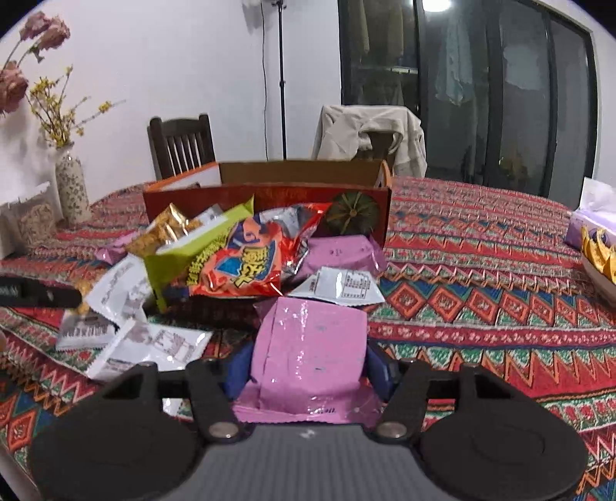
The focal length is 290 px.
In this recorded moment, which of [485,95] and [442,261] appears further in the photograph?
[485,95]

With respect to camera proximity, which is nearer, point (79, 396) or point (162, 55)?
point (79, 396)

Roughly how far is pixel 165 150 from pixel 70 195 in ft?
1.643

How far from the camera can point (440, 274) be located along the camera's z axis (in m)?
0.264

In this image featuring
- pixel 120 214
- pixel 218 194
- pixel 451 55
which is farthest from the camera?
pixel 451 55

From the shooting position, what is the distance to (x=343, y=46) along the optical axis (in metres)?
1.510

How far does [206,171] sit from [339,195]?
322mm

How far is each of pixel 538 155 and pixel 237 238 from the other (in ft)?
8.369

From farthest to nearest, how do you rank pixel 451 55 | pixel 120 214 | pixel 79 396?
pixel 451 55
pixel 120 214
pixel 79 396

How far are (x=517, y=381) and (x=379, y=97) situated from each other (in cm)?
222.1

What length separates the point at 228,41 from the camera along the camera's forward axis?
1144mm

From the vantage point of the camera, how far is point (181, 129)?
95.7cm

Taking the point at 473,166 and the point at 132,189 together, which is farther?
the point at 473,166

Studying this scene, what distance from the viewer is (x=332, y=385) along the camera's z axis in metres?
0.111

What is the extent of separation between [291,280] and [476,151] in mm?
2380

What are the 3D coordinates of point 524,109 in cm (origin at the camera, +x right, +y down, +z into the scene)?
(168.4, -132.3, 145.4)

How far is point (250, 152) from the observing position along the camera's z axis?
162.1 centimetres

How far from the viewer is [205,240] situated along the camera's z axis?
23.8 centimetres

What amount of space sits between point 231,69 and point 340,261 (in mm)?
1589

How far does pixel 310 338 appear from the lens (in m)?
0.126

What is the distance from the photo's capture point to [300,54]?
147.8cm

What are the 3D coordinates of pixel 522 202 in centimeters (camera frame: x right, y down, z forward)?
(52.7, -18.7, 54.3)

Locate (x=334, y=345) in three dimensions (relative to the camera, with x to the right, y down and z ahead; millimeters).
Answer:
(11, 29, 123)
